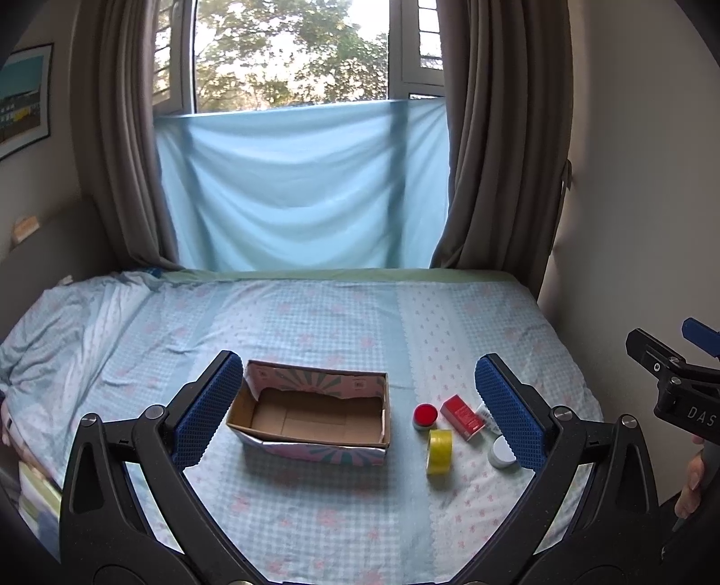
distance camera to point [292, 399]	23.3 in.
point [539, 104] distance from viewpoint	26.5 in.
viewer distance to point [129, 208]	32.8 in.
deeper of point [416, 431] and point [528, 197]	Point [528, 197].
dist point [539, 104] to point [292, 399]	46.3 in.
point [174, 345] depth from viewpoint	27.7 in.
depth at point [537, 152]	30.8 in.
